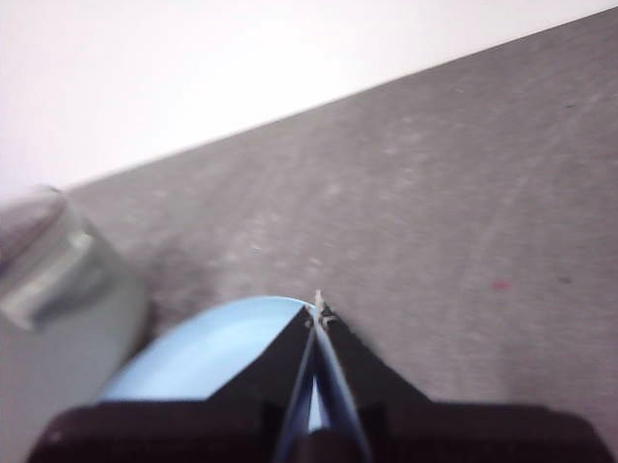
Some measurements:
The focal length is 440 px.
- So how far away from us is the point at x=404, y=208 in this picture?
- about 40.6cm
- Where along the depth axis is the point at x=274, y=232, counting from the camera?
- about 46.8cm
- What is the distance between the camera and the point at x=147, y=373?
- about 33.3cm
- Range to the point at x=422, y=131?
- about 52.4cm
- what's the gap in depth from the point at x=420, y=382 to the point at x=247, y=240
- about 22.4cm
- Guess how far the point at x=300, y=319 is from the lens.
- about 11.5cm
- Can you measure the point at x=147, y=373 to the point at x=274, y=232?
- about 19.1cm
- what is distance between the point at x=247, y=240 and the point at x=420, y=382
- about 27.1cm
